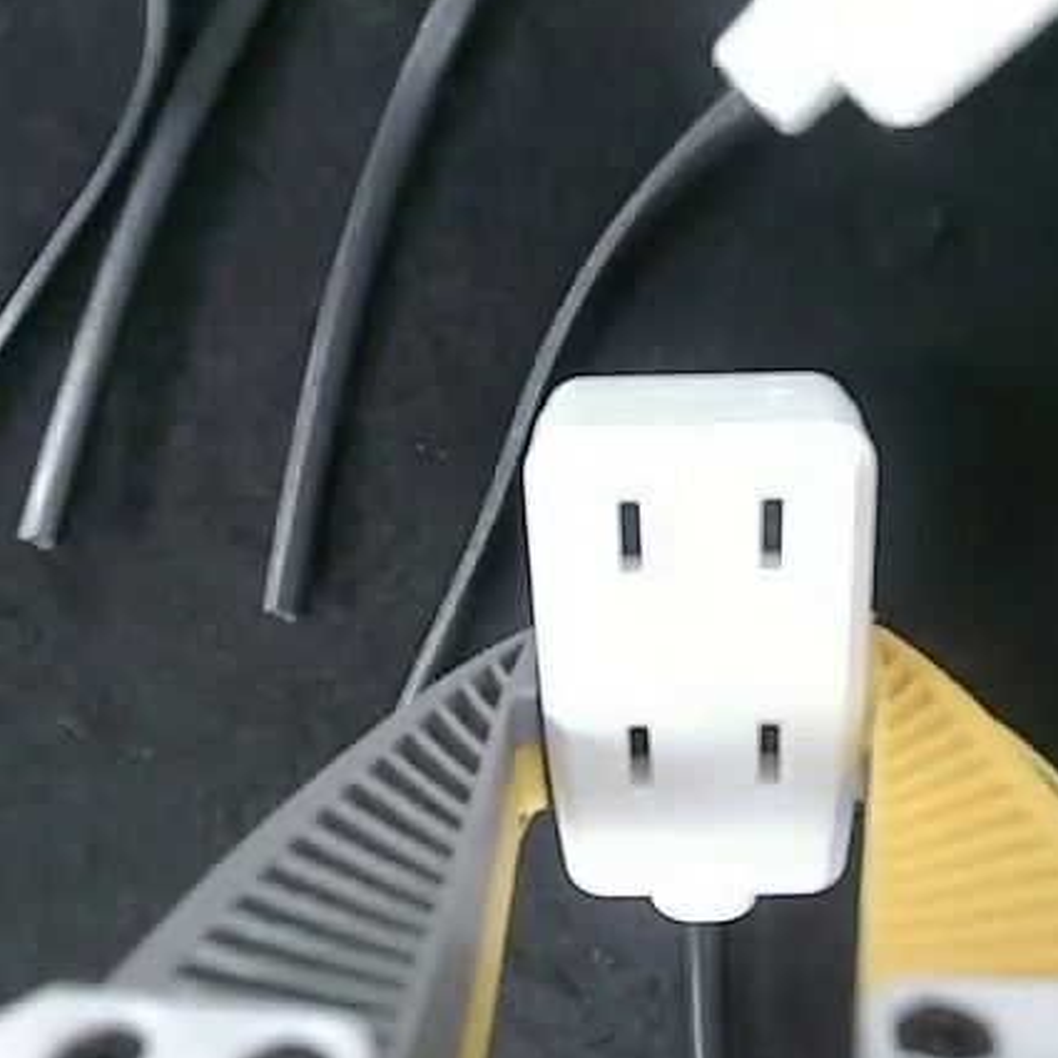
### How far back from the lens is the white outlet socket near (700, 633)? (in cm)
That's 10.8 cm.

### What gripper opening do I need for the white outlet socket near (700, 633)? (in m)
It measures about 0.032 m.

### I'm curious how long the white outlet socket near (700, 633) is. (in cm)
Somewhere around 5.7 cm.

